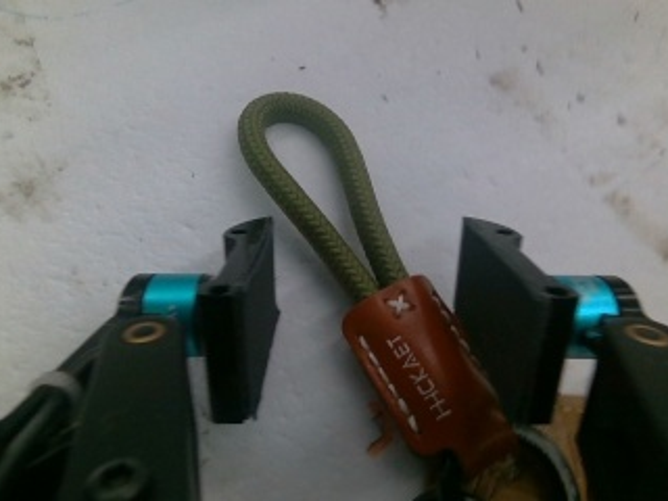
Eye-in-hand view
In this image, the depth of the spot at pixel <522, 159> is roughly 5.3 inches.
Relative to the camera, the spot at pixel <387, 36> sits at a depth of 6.0 inches.
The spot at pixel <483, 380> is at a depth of 3.3 inches.
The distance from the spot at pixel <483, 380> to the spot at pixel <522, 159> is 3.1 inches.
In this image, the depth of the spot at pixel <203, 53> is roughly 5.7 inches.
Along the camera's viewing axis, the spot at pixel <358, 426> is 4.0 inches out.
